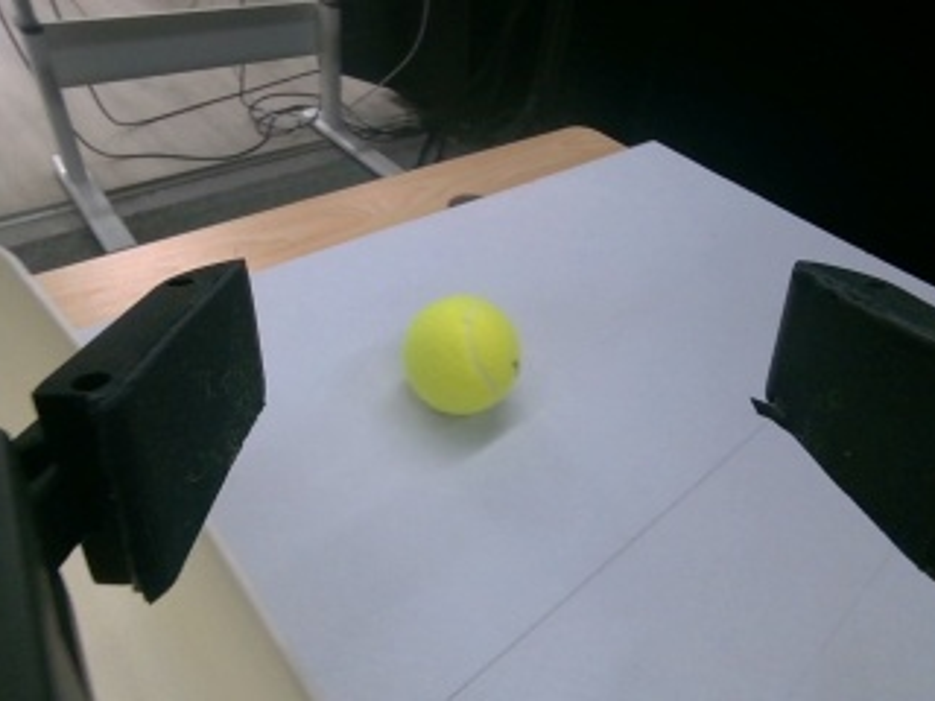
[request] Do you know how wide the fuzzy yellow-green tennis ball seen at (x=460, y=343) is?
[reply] 6.1 cm
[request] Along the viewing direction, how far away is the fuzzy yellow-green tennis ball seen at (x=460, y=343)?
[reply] 32.8 cm
